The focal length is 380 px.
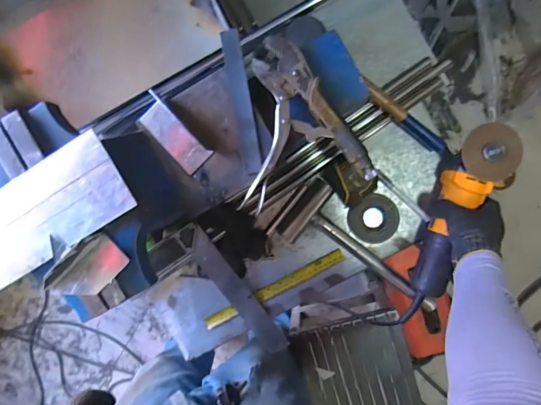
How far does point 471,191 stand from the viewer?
0.582 m

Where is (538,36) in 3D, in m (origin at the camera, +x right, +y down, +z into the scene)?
(0.773, -0.479, 1.081)

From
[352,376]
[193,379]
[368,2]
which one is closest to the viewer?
[368,2]

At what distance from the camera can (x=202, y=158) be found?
0.494 m

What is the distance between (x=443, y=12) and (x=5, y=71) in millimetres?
1095

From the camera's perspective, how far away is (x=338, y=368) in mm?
845

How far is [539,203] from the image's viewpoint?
3.710 ft

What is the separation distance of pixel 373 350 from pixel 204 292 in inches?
15.93

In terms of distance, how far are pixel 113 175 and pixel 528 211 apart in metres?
1.208

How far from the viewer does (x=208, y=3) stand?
61.8cm

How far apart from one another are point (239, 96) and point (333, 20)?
0.278 metres

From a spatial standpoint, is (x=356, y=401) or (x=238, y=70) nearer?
(x=238, y=70)

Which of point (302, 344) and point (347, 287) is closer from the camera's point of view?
point (302, 344)

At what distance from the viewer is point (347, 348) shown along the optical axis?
835 mm

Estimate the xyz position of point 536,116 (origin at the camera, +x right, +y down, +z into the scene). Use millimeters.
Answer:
(766, -248, 1082)

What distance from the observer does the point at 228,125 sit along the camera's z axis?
0.488m

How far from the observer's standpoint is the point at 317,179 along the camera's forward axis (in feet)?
2.192

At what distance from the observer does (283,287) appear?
0.688 metres

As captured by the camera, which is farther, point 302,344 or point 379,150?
point 302,344

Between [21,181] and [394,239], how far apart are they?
56.4 centimetres

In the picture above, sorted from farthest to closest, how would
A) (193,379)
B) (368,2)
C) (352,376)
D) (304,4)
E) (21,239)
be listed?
(352,376)
(193,379)
(368,2)
(304,4)
(21,239)

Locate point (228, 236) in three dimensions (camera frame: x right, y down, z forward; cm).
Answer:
(-7.5, 6.2, 67.5)

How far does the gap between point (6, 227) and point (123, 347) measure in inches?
38.96
